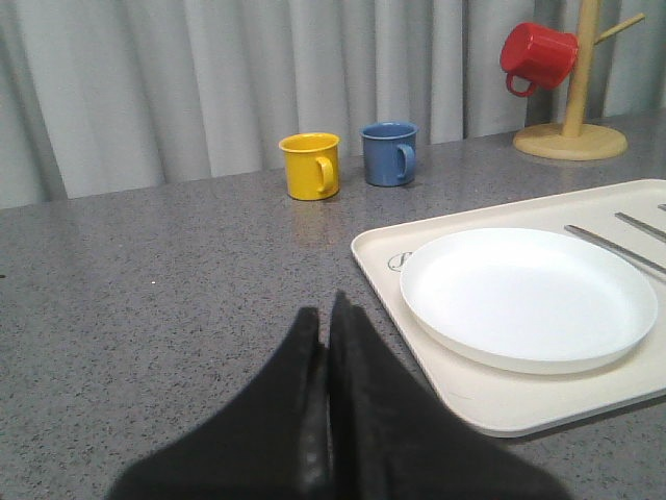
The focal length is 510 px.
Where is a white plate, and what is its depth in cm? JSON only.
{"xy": [528, 301], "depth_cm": 40.6}
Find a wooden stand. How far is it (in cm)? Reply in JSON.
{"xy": [572, 140], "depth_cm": 73.4}
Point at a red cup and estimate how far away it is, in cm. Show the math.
Position in the image: (539, 54)
Endpoints: (502, 52), (569, 71)
Apparent span = √((569 - 502)² + (71 - 52)²) = 70 px
True span ≈ 8.9 cm
Depth = focal length × true span / apparent span = 510 × 8.9 / 70 = 64.8 cm
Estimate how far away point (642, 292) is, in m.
0.376
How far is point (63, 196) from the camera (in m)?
0.731
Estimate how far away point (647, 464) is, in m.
0.272
